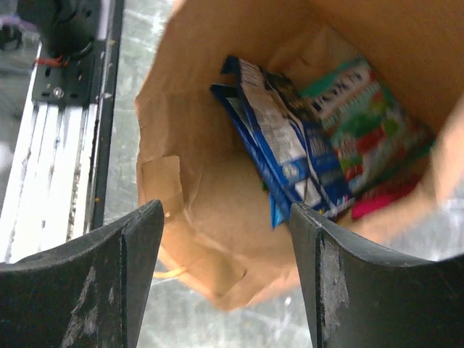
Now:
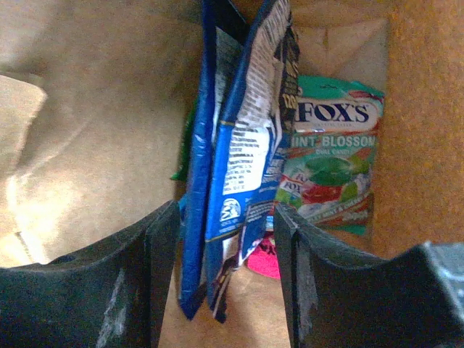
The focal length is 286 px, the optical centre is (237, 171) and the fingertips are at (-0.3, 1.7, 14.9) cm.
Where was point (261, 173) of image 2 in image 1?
[301, 147]
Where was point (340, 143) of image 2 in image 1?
[354, 103]
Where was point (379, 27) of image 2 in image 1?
[326, 29]
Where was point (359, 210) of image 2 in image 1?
[413, 132]
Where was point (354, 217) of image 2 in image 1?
[415, 140]
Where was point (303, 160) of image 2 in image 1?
[339, 130]
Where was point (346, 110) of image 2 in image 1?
[343, 83]
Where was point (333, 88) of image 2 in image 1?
[327, 79]
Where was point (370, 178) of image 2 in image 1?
[400, 107]
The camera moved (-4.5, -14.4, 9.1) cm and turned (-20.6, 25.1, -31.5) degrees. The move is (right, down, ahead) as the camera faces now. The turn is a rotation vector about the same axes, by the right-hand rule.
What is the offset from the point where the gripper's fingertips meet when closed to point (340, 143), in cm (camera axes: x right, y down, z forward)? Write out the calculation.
In image 1: (354, 103)
Lens distortion: small
With the camera's turn undone = (354, 103) rotated by (20.6, -25.1, 31.5) degrees = (280, 41)
Disparity in y = 41 − 143 = -102 px
Pixels from centre = 41 − 171 = -130 px
Depth = (focal length × move down − pixels from centre × move ahead) / disparity = (286 × (-14.4) − (-130) × 9.1) / (-102) = (-4118.4 − (-1183)) / (-102) = -2935.4 / (-102) = 28.8 cm
Right of the camera = (x − centre x) × depth / focal length = (340 − 237) × 28.8 / 286 = 10.4 cm
Down from the camera = (y − centre y) × depth / focal length = (143 − 171) × 28.8 / 286 = -2.8 cm
From the fingertips = (right, down, depth) − fingertips = (10.4, -2.8, 28.8) − (-0.3, 1.7, 14.9) = (10.7, -4.5, 13.9) cm
Is that point where the fingertips would close? no
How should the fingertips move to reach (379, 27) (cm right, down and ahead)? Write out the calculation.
In image 1: (326, 29)
Lens distortion: small
With the camera's turn undone = (326, 29) rotated by (20.6, -25.1, 31.5) degrees = (307, -53)
Disparity in y = -53 − 27 = -80 px
Pixels from centre = -53 − 171 = -224 px
Depth = (focal length × move down − pixels from centre × move ahead) / disparity = (286 × (-14.4) − (-224) × 9.1) / (-80) = (-4118.4 − (-2038.4)) / (-80) = -2080 / (-80) = 26.0 cm
Right of the camera ≈ 13.1 cm
Down from the camera ≈ -13.3 cm
From the fingertips = (right, down, depth) − fingertips = (13.1, -13.3, 26.0) − (-0.3, 1.7, 14.9) = (13.4, -15.0, 11.1) cm
Is that point where the fingertips would close? no
